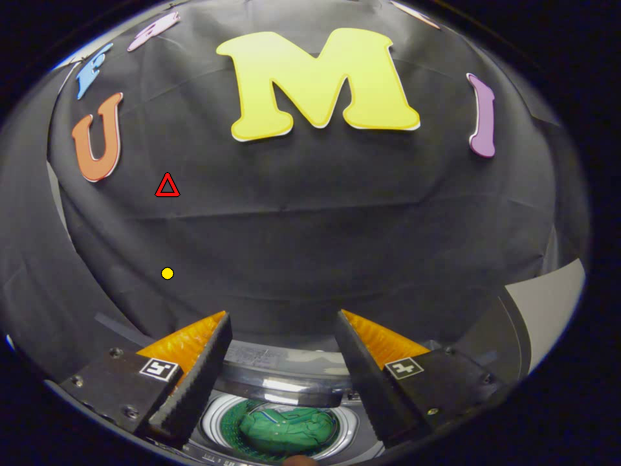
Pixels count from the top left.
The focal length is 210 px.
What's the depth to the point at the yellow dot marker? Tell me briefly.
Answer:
0.540 m or so.
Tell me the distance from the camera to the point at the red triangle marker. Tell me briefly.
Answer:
0.391 m.
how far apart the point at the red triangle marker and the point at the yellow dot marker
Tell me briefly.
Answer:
approx 0.341 m
